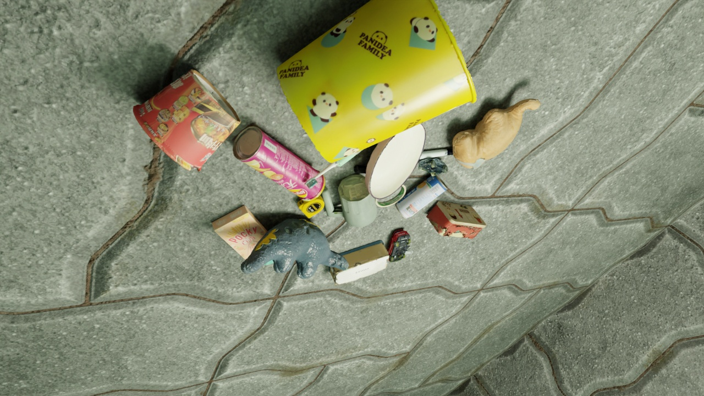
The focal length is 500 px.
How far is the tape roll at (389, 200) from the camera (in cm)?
127.7
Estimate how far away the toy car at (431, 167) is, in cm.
123.3
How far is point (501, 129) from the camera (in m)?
1.154
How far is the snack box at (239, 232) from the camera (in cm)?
115.1
